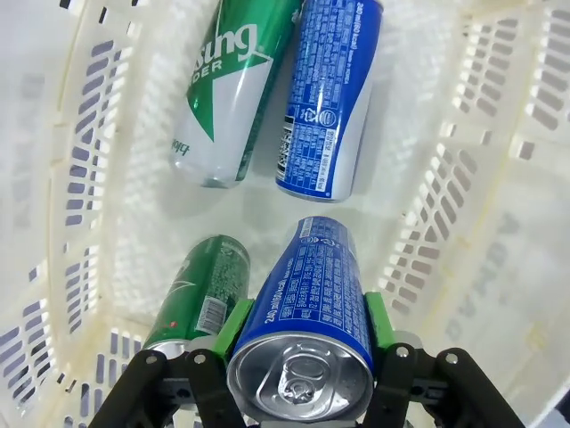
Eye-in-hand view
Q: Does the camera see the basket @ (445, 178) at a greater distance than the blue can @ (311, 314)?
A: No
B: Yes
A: B
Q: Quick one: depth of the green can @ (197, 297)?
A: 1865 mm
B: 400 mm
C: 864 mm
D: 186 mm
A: D
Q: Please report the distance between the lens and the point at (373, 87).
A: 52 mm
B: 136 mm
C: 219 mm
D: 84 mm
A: C
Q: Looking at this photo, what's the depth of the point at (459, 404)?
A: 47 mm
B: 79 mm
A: B
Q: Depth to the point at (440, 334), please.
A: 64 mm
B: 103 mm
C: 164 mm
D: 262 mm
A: C
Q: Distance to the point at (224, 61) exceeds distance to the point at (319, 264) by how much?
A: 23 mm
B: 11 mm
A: A
